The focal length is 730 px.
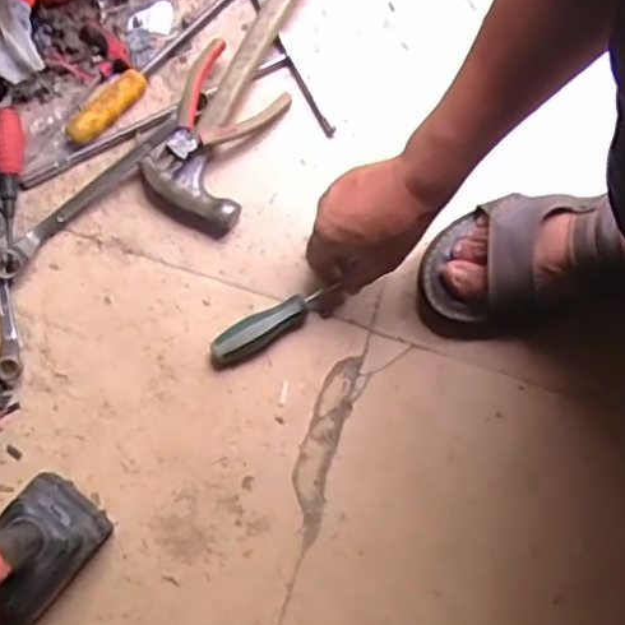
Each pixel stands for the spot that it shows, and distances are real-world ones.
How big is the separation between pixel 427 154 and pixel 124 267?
1.039 feet

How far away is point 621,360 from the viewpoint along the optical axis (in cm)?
67.8

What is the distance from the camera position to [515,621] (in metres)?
0.64

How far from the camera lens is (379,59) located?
74.5cm

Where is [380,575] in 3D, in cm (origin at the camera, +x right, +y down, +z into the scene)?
(6.0, 23.1, 64.1)

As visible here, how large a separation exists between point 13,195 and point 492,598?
0.57m

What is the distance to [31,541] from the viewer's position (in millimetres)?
534

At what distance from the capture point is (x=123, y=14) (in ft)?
2.46

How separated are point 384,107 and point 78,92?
1.016 feet

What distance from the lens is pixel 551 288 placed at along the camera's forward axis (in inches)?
25.15

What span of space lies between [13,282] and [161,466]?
0.22 m

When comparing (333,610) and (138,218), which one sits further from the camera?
(138,218)

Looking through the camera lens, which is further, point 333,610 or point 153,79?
point 153,79

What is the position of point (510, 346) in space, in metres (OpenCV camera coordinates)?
(0.185, 0.031, 0.680)

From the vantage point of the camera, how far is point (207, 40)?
2.444 ft

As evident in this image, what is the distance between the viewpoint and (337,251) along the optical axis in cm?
61.3

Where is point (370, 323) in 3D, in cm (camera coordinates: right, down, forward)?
(5.5, 1.0, 68.5)

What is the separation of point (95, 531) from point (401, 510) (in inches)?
10.42

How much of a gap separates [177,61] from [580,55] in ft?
1.36

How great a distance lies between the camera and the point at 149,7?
2.434 feet
